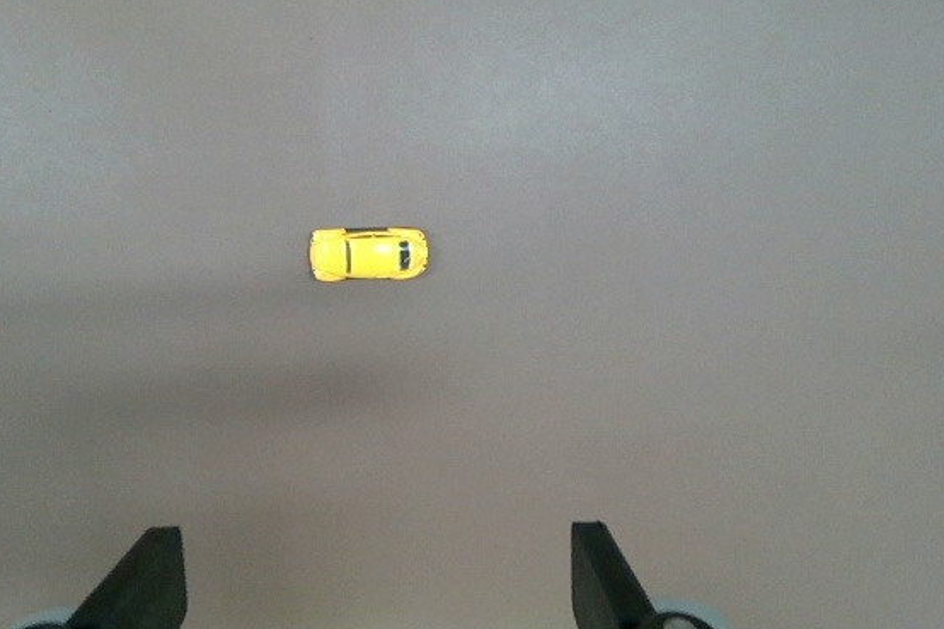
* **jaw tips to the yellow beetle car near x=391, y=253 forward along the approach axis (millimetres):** 423
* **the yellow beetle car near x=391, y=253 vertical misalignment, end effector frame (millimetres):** 47 up
